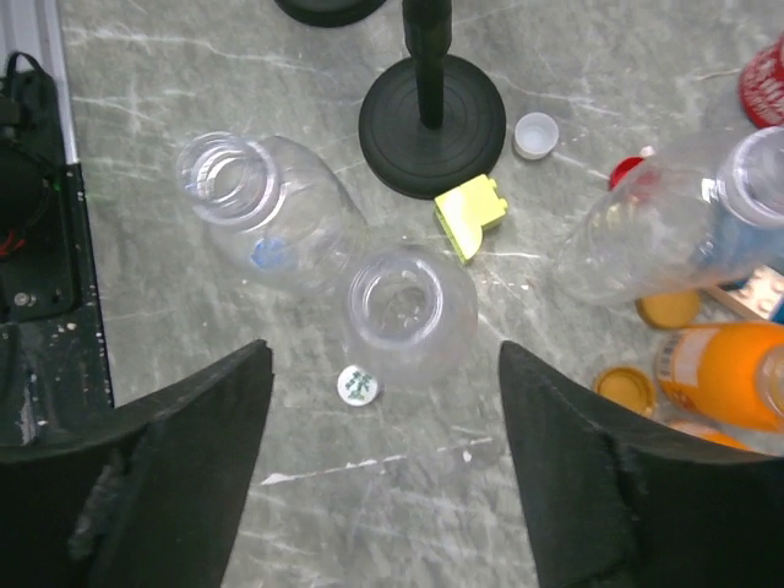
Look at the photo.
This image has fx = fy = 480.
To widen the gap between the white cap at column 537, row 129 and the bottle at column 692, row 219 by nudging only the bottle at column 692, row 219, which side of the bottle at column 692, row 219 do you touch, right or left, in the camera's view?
Left.

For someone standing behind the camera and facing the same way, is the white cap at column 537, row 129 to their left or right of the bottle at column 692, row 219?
Left.

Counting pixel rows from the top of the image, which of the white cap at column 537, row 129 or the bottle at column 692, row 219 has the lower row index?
The white cap.

